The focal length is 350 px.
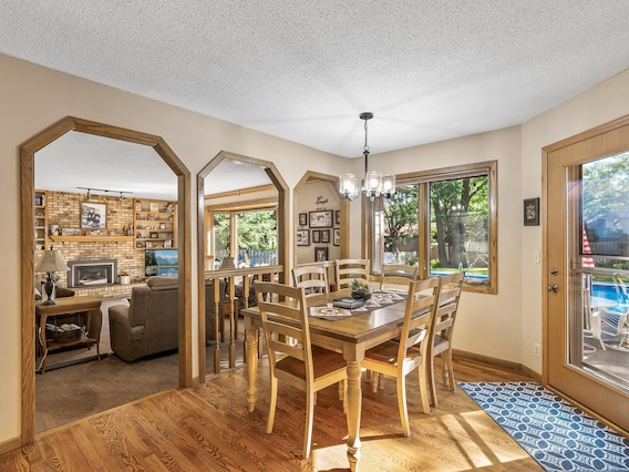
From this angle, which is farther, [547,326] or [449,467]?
[547,326]

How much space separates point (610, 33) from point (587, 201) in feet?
4.10

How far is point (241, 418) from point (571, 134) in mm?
3423

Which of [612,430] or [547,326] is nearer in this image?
[612,430]

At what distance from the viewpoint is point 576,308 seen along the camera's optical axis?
112 inches

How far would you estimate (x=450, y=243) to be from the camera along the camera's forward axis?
4174 mm

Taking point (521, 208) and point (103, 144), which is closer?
point (521, 208)

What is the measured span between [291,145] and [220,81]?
5.51 ft

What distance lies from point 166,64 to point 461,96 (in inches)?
87.9

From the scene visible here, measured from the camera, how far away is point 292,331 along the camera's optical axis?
2202mm

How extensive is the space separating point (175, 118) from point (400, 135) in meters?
2.33

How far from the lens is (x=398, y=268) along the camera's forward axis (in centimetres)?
384

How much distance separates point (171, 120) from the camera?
3059 mm

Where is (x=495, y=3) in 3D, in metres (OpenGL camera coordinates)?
(0.89, 1.14, -1.71)

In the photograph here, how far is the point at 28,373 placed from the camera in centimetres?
227

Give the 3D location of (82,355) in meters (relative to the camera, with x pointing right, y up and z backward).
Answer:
(-2.72, -1.39, -4.12)

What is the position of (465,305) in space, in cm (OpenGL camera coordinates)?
(170, -78, -395)

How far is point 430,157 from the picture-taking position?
4.23 metres

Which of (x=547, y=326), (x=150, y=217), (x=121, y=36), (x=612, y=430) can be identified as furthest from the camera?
(x=150, y=217)

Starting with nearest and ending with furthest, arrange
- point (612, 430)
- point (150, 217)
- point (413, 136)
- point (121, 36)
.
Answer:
point (121, 36), point (612, 430), point (413, 136), point (150, 217)

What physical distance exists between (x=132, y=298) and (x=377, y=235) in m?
3.12

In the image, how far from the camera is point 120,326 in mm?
3951

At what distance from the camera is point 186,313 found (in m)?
3.11
